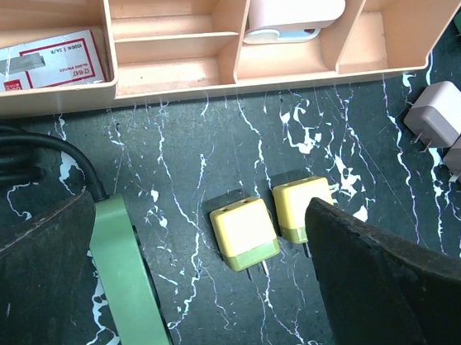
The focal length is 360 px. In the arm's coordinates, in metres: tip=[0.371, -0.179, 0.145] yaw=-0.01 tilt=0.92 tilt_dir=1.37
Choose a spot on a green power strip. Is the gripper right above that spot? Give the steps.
Green power strip: at (127, 284)
Going straight down, the gripper lands at: (158, 186)
Error right in the image: about -0.024 m
Error up in the image: about -0.059 m
Image right, in the arm's axes = (cos(yaw), sin(yaw)) = (cos(-0.01), sin(-0.01)) = (1.000, -0.010)
Image up, in the arm's axes = (-sin(yaw), cos(yaw)) = (0.010, 1.000)
Move = error right * image right + error up * image up = -0.024 * (1.000, -0.010) + (-0.059) * (0.010, 1.000) = (-0.025, -0.059) m
New position = tip + move = (0.371, -0.179) + (-0.025, -0.059) = (0.346, -0.238) m
Length of the move = sqrt((-0.025)^2 + (-0.059)^2) = 0.064 m
Lined up (within 0.02 m)? 0.064 >= 0.02, so no
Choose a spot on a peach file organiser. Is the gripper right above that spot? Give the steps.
Peach file organiser: at (161, 7)
Going straight down, the gripper lands at: (158, 186)
Error right in the image: about -0.002 m
Error up in the image: about 0.124 m
Image right, in the arm's axes = (cos(yaw), sin(yaw)) = (cos(-0.01), sin(-0.01)) = (1.000, -0.010)
Image up, in the arm's axes = (-sin(yaw), cos(yaw)) = (0.010, 1.000)
Move = error right * image right + error up * image up = -0.002 * (1.000, -0.010) + 0.124 * (0.010, 1.000) = (-0.001, 0.124) m
New position = tip + move = (0.371, -0.179) + (-0.001, 0.124) = (0.370, -0.055) m
Length of the move = sqrt((-0.001)^2 + 0.124^2) = 0.124 m
Lined up (within 0.02 m)? 0.124 >= 0.02, so no
